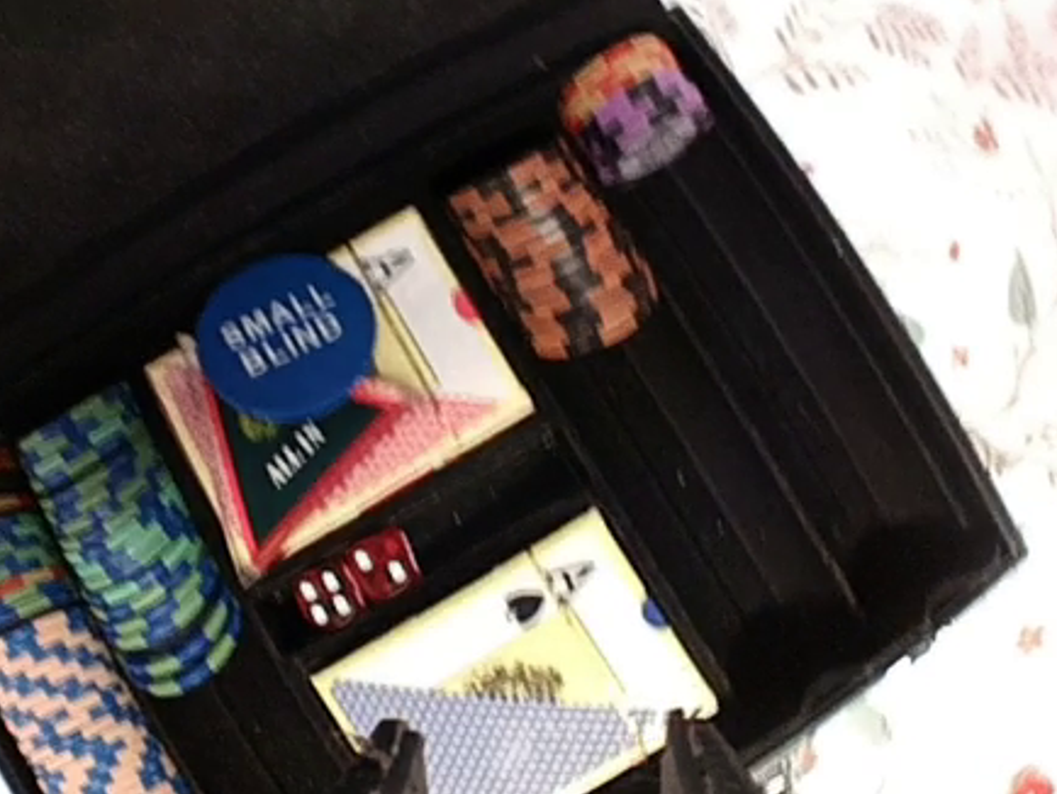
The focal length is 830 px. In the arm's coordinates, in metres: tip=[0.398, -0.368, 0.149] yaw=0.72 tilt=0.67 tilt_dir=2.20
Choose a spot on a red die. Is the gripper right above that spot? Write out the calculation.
Red die: pixel (381, 563)
Where the gripper would land: (514, 629)
Gap right in the image ≈ -0.036 m
Gap up in the image ≈ 0.017 m
Image right, in the arm's axes = (cos(yaw), sin(yaw)) = (cos(0.72), sin(0.72)) = (0.752, 0.659)
Image up, in the arm's axes = (-sin(yaw), cos(yaw)) = (-0.659, 0.752)
Move = gap right · image right + gap up · image up = -0.036 · (0.752, 0.659) + 0.017 · (-0.659, 0.752) = (-0.038, -0.011) m
Goal = tip + move = (0.398, -0.368) + (-0.038, -0.011) = (0.360, -0.379) m
Length of the move = √((-0.038)² + (-0.011)²) = 0.040 m
Lined up (within 0.02 m)? 0.040 ≥ 0.02, so no
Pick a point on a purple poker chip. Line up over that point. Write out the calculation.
Purple poker chip: pixel (644, 127)
Where the gripper would land: (514, 629)
Gap right in the image ≈ 0.034 m
Gap up in the image ≈ 0.133 m
Image right, in the arm's axes = (cos(yaw), sin(yaw)) = (cos(0.72), sin(0.72)) = (0.752, 0.659)
Image up, in the arm's axes = (-sin(yaw), cos(yaw)) = (-0.659, 0.752)
Move = gap right · image right + gap up · image up = 0.034 · (0.752, 0.659) + 0.133 · (-0.659, 0.752) = (-0.062, 0.122) m
Goal = tip + move = (0.398, -0.368) + (-0.062, 0.122) = (0.336, -0.246) m
Length of the move = √((-0.062)² + 0.122²) = 0.137 m
Already lined up (within 0.02 m)? 0.137 ≥ 0.02, so no
